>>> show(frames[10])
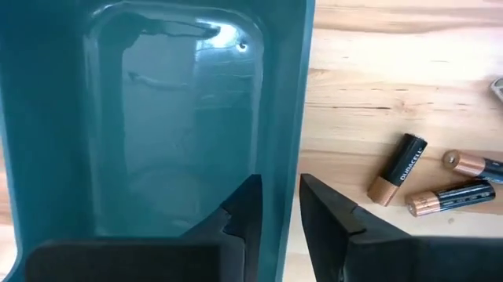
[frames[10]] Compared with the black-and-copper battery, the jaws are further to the left in the image.
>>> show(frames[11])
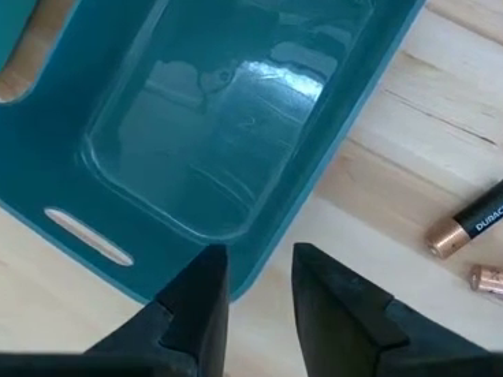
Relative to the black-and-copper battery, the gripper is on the left.
